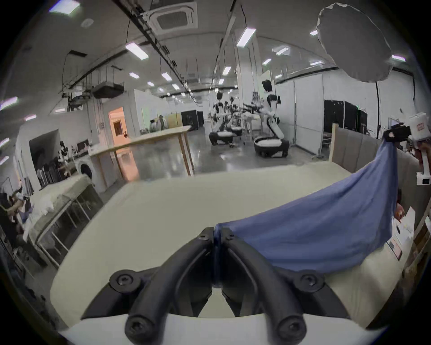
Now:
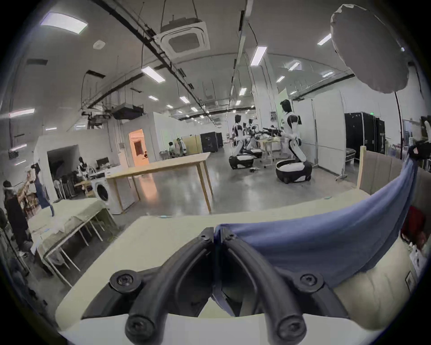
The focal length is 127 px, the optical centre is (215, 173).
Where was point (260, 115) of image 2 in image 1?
[242, 94]
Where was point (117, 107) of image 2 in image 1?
[97, 86]
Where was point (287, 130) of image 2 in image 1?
[267, 108]
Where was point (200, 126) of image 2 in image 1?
[181, 105]
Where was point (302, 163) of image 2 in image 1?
[279, 140]
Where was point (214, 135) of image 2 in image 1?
[195, 114]
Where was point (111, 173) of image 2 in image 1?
[95, 149]
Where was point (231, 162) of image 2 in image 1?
[211, 137]
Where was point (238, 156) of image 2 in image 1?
[218, 132]
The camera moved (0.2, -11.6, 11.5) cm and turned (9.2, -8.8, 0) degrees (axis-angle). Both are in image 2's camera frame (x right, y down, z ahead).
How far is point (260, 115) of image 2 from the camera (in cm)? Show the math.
In image 1: (242, 94)
Lens distortion: too large to triangulate
Estimated depth ≈ 504.0 cm
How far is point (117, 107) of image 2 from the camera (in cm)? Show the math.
In image 1: (97, 86)
Lens distortion: too large to triangulate
Estimated depth ≈ 431.9 cm
